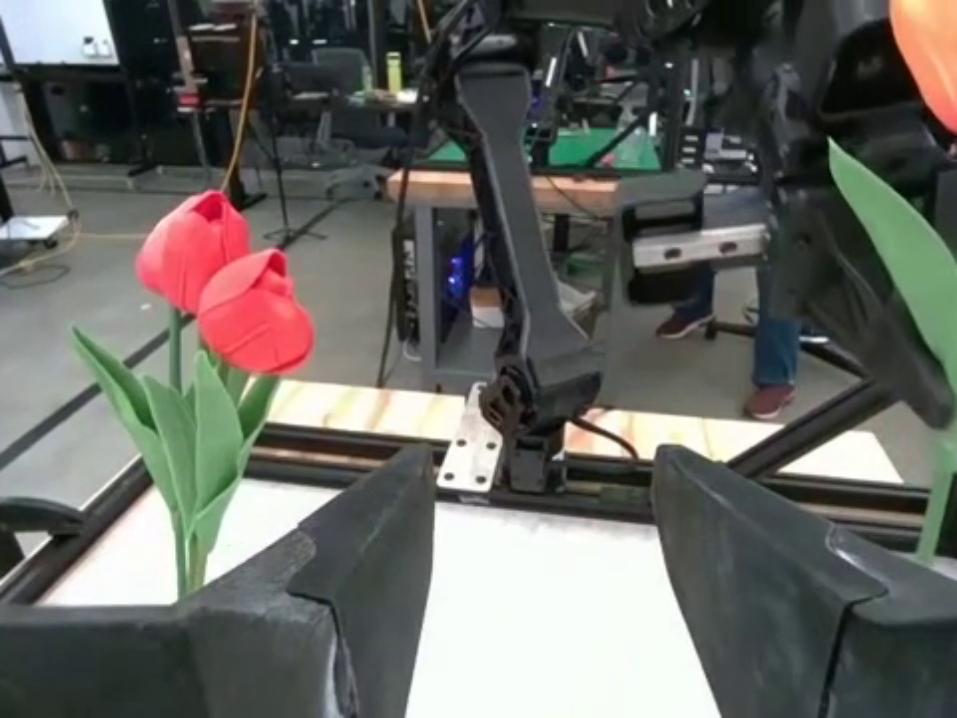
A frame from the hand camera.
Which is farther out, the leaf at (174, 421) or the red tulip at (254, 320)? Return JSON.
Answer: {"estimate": "leaf"}
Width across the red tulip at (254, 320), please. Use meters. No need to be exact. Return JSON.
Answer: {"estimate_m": 0.04}
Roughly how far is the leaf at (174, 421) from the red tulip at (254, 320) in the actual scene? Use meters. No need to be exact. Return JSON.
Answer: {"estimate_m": 0.07}
